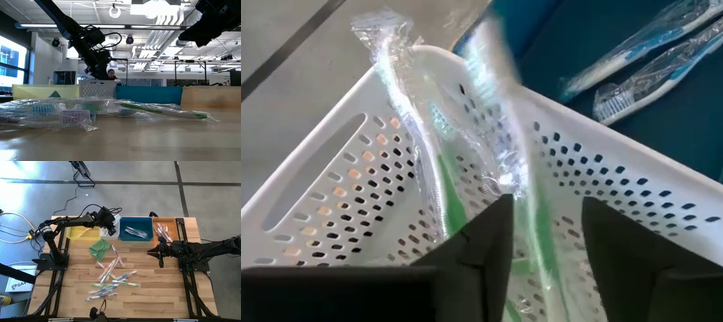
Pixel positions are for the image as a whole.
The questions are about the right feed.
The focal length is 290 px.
For this image, determine the depth of the green-handled toothbrush near 445,210. Measure in centimeters. 12.5
Give me the side offset to the green-handled toothbrush near 445,210, measured from the fingertips. Measure in centimeters. left: 4.3
